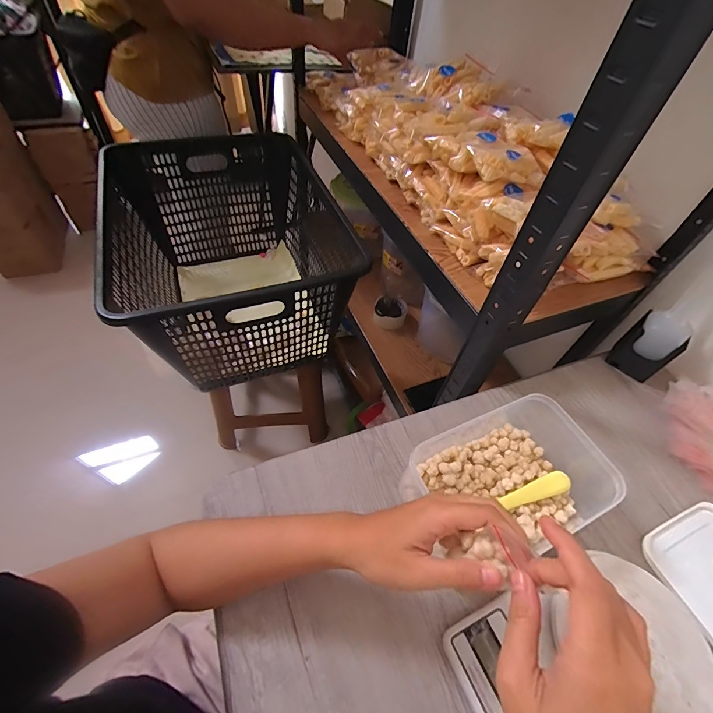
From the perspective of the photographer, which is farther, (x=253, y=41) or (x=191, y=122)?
(x=253, y=41)

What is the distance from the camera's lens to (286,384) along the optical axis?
1447 mm

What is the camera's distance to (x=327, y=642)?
1.061ft

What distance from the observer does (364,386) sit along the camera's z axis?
124.6 centimetres

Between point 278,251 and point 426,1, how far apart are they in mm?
764

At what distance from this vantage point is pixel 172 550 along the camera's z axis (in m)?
0.298

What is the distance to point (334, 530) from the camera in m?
0.277

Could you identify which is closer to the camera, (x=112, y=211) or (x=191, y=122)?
(x=112, y=211)

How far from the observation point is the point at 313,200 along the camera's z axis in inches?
40.39

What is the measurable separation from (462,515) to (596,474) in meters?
0.251

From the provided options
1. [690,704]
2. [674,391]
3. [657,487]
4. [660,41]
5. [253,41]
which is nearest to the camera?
[660,41]

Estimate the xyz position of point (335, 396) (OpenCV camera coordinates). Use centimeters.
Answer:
(-7.8, 15.3, 134.2)

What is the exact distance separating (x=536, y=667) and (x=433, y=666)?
0.182 metres

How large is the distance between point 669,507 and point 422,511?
0.375 meters

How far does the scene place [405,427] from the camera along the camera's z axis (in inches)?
18.19

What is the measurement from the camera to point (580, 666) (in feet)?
0.538

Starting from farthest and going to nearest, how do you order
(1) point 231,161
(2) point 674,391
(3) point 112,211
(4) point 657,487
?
(1) point 231,161 > (3) point 112,211 > (2) point 674,391 > (4) point 657,487

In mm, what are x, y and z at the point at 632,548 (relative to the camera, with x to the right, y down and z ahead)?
(308, 214, 396)

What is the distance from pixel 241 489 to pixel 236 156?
93.6 cm

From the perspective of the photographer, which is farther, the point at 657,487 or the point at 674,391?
the point at 674,391

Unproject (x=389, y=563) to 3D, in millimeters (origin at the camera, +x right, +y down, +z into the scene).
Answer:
(23, 142, 244)

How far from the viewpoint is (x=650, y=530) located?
0.407 meters

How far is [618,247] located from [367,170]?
0.472m
